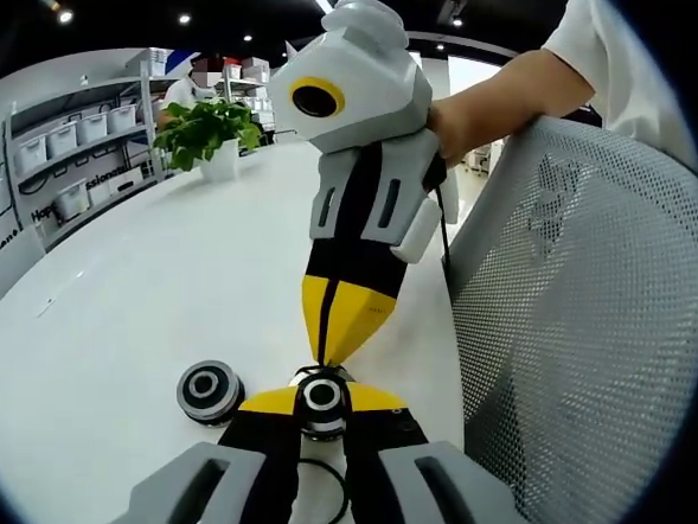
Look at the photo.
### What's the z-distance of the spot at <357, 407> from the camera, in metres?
0.09 m

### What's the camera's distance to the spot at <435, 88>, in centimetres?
430 cm

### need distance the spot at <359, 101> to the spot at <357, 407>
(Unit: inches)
5 in

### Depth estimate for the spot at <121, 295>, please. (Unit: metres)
0.21 m

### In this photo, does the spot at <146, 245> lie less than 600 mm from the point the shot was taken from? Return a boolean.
True

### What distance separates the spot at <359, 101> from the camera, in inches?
4 in

